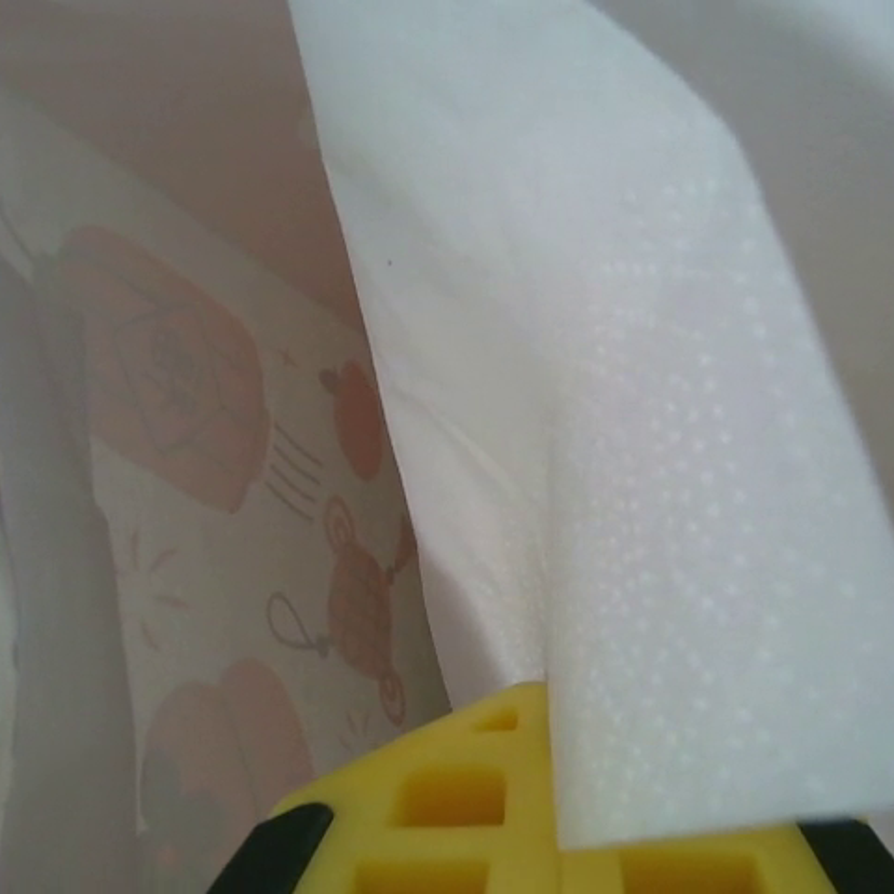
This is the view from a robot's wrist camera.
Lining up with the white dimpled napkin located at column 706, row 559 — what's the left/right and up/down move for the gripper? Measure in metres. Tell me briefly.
Move 0.011m to the right and 0.040m up.
